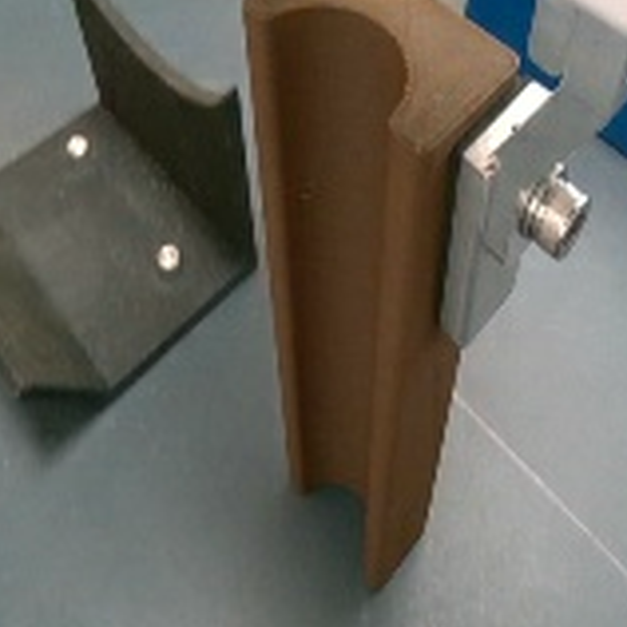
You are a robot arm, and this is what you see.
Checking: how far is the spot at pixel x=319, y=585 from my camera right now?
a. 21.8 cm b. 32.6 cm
a
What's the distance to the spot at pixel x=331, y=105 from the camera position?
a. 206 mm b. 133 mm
b
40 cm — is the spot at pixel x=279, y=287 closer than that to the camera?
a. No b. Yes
b
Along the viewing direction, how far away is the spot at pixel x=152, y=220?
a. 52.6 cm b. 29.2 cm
b
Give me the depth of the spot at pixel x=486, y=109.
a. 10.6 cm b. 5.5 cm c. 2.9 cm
a
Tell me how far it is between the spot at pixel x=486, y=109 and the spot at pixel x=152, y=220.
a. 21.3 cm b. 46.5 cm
a
